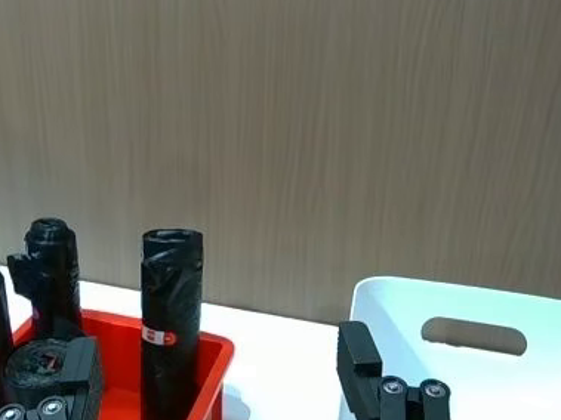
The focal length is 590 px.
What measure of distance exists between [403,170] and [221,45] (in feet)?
0.691

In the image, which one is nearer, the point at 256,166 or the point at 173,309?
the point at 173,309

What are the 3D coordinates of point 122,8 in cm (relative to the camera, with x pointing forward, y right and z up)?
(55.6, -15.8, 20.2)

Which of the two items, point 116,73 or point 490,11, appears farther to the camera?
point 116,73

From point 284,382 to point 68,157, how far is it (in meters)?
0.332

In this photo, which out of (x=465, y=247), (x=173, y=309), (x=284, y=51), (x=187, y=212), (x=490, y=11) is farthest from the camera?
(x=187, y=212)

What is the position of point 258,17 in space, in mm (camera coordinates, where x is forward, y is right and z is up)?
(536, -21, 181)

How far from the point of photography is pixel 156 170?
0.615 meters

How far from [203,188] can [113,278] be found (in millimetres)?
169

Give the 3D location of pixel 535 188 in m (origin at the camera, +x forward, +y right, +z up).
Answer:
(0.549, 0.224, 0.020)

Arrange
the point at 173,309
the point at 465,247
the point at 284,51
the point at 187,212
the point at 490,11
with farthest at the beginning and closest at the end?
the point at 187,212
the point at 465,247
the point at 284,51
the point at 490,11
the point at 173,309

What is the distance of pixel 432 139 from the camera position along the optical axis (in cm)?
54.9

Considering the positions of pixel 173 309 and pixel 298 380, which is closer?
pixel 173 309

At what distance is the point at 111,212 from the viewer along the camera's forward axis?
64.4cm

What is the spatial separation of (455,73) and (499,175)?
4.01 inches

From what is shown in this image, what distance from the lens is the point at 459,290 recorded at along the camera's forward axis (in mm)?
491

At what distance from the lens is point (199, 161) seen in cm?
60.2

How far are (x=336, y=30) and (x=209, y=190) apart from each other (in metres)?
0.207

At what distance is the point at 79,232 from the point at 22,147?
0.390 ft

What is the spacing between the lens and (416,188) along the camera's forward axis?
1.869 ft

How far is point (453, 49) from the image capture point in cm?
51.7

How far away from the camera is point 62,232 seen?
436mm

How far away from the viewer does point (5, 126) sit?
0.630 meters
